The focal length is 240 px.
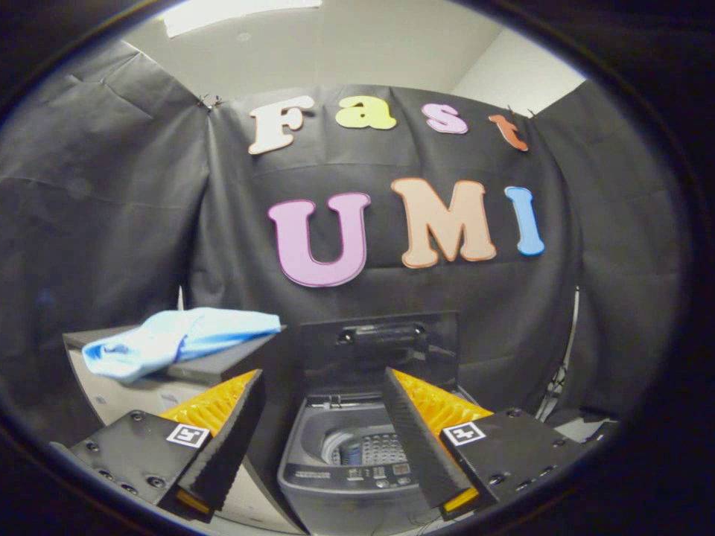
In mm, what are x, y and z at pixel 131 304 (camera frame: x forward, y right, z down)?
(420, -577, 101)

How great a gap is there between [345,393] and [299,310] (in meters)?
0.325

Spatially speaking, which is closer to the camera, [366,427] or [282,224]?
[366,427]

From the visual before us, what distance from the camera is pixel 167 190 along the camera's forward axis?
21.70 inches

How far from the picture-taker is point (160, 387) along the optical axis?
0.180 m

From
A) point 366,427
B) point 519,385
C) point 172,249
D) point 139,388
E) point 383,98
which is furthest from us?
point 383,98

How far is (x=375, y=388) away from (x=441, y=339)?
7.42 inches

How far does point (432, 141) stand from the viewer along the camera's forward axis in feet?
2.489

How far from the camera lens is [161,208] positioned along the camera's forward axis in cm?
53.3

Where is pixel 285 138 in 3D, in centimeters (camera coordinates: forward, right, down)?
(74.3, -24.3, -54.4)

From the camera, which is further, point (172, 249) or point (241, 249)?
point (241, 249)

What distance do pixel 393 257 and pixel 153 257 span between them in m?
0.698

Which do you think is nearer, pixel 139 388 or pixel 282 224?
pixel 139 388

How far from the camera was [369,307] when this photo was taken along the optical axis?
701 mm

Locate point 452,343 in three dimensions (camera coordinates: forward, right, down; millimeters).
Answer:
(489, 215, 187)

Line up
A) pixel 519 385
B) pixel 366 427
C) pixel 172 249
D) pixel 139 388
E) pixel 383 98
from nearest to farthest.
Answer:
pixel 139 388 → pixel 366 427 → pixel 172 249 → pixel 519 385 → pixel 383 98

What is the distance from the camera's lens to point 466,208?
723mm

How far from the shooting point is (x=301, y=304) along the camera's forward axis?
0.702 m

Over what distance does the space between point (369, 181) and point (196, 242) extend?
601 mm

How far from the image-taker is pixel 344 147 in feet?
2.435

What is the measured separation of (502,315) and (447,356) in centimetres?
36.5

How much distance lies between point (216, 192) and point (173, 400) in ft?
2.426

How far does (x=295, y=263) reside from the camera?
70.7 cm
